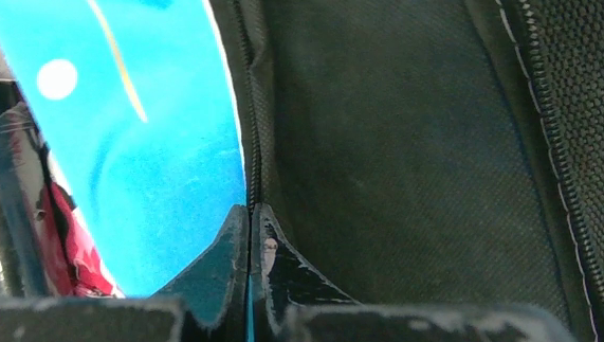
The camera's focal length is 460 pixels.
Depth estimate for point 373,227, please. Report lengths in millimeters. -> 174
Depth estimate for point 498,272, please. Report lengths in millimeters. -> 153
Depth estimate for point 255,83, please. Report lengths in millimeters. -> 165
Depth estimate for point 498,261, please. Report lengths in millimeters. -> 152
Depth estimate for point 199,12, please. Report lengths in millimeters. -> 165
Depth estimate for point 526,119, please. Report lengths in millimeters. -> 136
